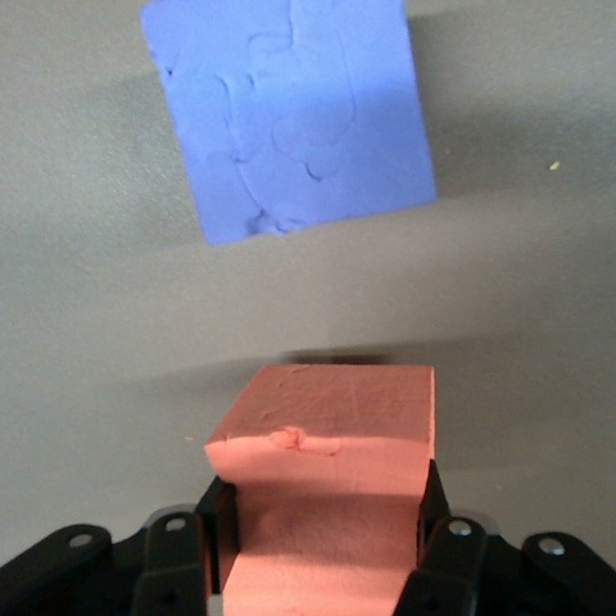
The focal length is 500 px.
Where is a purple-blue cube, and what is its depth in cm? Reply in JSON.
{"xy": [288, 116], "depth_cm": 11.8}
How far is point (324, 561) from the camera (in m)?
0.140
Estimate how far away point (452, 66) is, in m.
0.170
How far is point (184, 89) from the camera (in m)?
0.114
